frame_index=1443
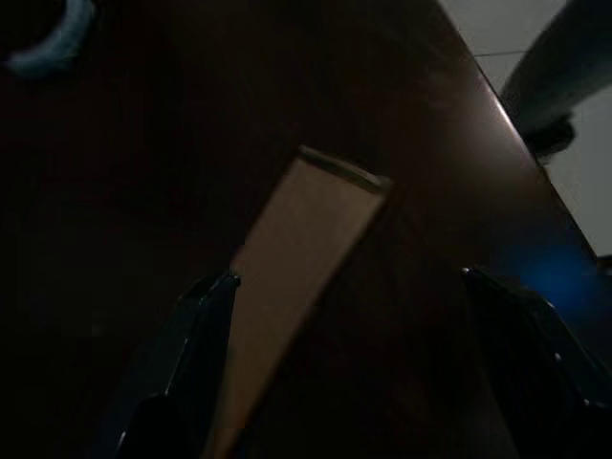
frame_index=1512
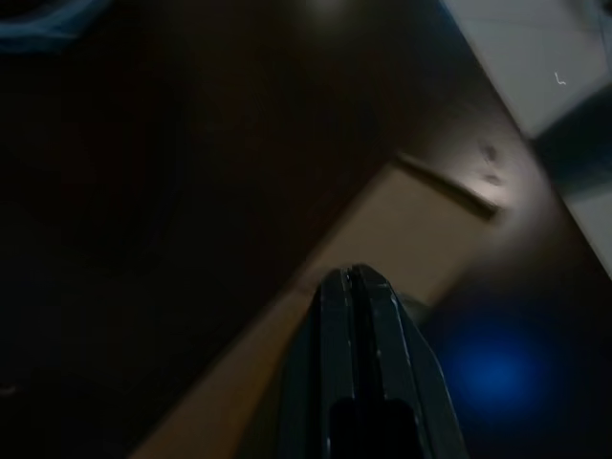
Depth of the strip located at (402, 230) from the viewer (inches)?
5.0
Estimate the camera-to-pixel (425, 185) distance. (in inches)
5.3
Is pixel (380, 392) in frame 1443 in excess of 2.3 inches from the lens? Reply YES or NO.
YES
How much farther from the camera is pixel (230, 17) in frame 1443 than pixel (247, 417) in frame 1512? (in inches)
4.0
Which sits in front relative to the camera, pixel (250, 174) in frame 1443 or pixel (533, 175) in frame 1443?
pixel (533, 175) in frame 1443
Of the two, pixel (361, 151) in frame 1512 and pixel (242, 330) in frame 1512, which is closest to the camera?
pixel (242, 330) in frame 1512
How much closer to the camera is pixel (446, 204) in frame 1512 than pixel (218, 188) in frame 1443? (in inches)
1.3
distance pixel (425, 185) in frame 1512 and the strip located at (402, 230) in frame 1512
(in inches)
0.8
